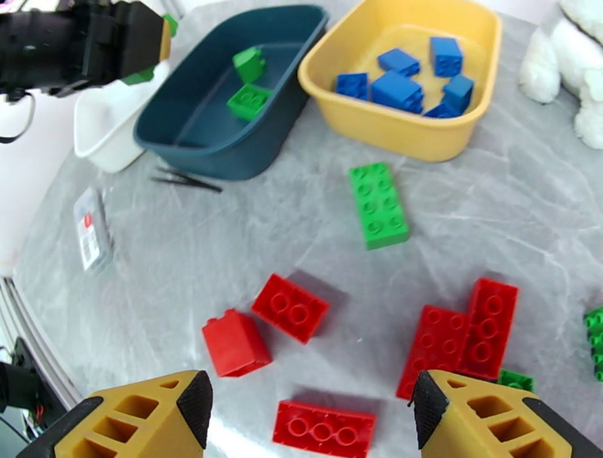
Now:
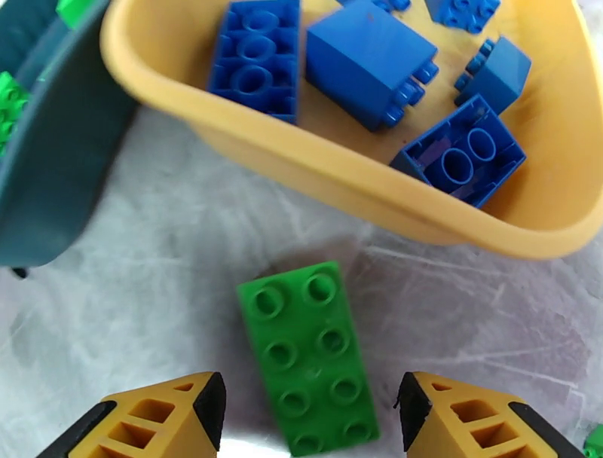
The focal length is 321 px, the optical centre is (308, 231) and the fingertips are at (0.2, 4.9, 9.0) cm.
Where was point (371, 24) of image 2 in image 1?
[394, 80]
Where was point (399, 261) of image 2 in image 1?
[416, 173]
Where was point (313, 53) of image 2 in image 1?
[374, 91]
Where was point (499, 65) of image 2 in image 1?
[453, 87]
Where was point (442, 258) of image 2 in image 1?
[437, 171]
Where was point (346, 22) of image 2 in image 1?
[384, 80]
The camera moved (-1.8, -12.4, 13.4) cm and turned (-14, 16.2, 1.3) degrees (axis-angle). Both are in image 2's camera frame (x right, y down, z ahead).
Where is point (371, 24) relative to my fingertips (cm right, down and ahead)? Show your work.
Same point in image 1: (394, 80)
Lens distortion: too large to triangulate
Estimated depth ≈ 9.4 cm
Right of the camera ≈ 2.3 cm
Down from the camera ≈ -7.4 cm
From the fingertips = (right, down, depth) - fingertips = (2.3, -7.4, 9.4) - (0.2, 4.9, 9.0) = (2.1, -12.3, 0.4) cm
Would closing now pinch that exact spot? no
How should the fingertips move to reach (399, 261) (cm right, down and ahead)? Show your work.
Same point in image 1: (416, 173)
Lens distortion: small
With the camera's turn undone = (416, 173) rotated by (14, -16.2, -1.3) degrees = (323, 90)
Parallax in y = 90 - 261 = -171 px
Pixels from centre = 90 - 231 = -141 px
Depth = (focal length × move down - pixels from centre × move ahead) / parallax = (321 × (-12.4) - (-141) × 13.4) / (-171) = (-3980.4 - (-1889.4)) / (-171) = -2091 / (-171) = 12.2 cm
Right of the camera ≈ 3.6 cm
Down from the camera ≈ 1.2 cm
From the fingertips = (right, down, depth) - fingertips = (3.6, 1.2, 12.2) - (0.2, 4.9, 9.0) = (3.4, -3.7, 3.2) cm
Would closing now pinch that exact spot? no
